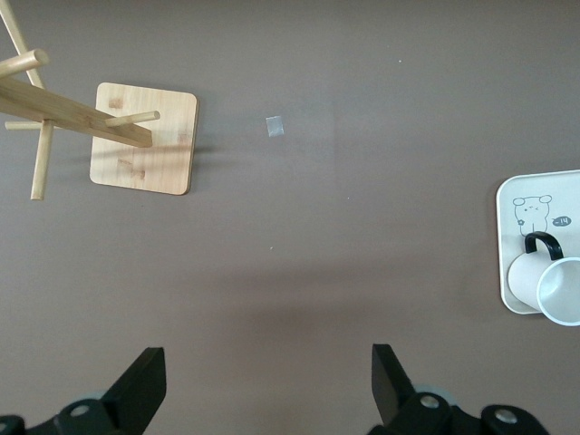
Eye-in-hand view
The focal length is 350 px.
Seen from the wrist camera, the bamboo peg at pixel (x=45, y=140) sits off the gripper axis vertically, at 12.5 centimetres up.
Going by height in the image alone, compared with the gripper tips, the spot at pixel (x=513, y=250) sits higher.
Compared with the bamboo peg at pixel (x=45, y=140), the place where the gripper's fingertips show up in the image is lower.
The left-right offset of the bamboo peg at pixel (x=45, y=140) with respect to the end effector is 23.1 centimetres left.
